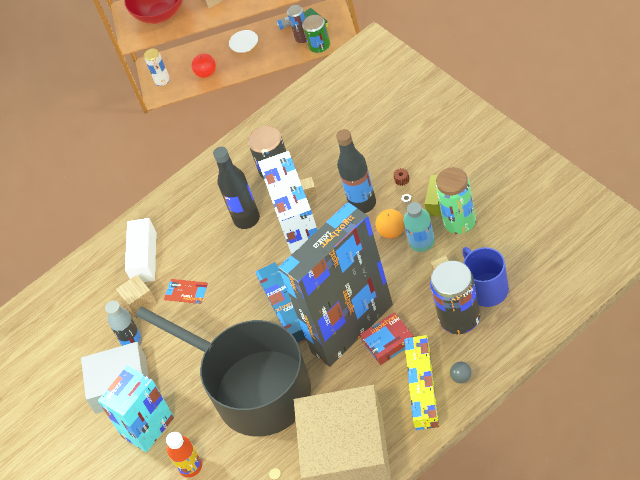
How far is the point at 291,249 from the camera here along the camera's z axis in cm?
287.4

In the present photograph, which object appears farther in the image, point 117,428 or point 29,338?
point 29,338

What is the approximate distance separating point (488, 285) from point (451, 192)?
205 mm

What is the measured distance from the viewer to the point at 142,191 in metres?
4.42

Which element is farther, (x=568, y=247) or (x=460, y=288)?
(x=568, y=247)

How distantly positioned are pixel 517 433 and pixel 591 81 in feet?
4.03

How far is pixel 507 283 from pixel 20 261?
2.03 m

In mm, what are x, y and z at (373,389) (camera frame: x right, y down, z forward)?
(101, 282, 2641)

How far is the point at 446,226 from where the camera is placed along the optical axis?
114.87 inches

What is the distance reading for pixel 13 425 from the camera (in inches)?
112.74

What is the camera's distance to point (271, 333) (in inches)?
109.53

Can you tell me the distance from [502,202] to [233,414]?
740 millimetres

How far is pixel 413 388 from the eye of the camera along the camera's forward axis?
268.6 cm

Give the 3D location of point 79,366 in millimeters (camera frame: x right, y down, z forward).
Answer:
(-501, 263, 2917)

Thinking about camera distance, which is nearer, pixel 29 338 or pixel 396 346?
pixel 396 346

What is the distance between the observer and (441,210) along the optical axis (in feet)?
9.46

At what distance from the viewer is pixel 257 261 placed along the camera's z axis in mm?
2984
